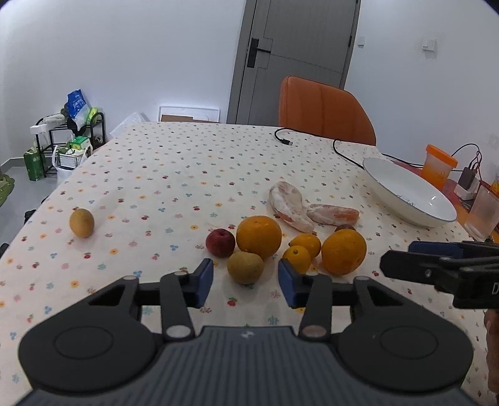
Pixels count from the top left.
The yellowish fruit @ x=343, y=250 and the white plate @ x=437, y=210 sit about 318 millimetres from each other.
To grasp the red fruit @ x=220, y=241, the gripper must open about 25 millimetres.
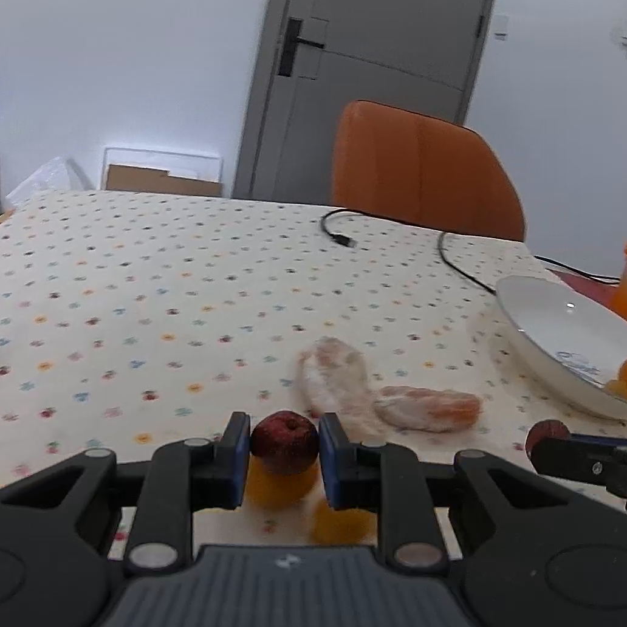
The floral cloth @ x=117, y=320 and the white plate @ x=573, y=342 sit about 415 millimetres from each other.
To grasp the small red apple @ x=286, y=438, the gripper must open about 21 millimetres.
